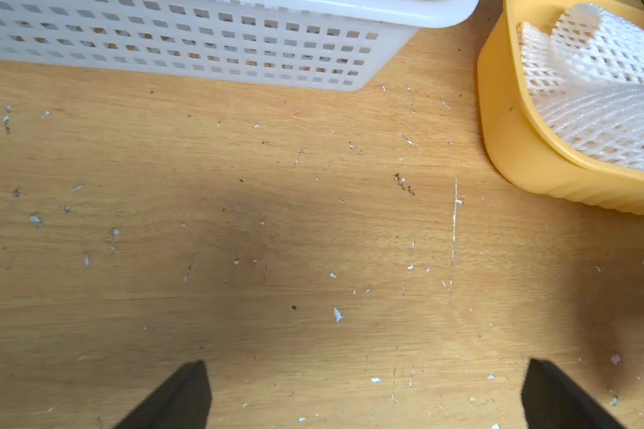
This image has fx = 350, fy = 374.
Give me the fingertip distance to the yellow tray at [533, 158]. Reply in plain English.
Answer:
The yellow tray sits 0.195 m from the gripper's fingertips.
